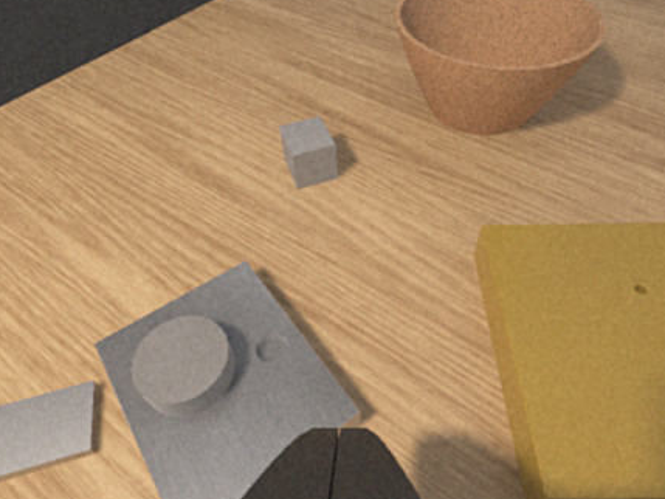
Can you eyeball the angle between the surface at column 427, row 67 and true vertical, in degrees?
21
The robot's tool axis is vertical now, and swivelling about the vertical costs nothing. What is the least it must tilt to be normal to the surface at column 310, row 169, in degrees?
90
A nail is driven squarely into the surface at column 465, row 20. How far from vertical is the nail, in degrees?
67
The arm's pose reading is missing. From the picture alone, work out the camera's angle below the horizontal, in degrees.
51
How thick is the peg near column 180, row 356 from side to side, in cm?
4
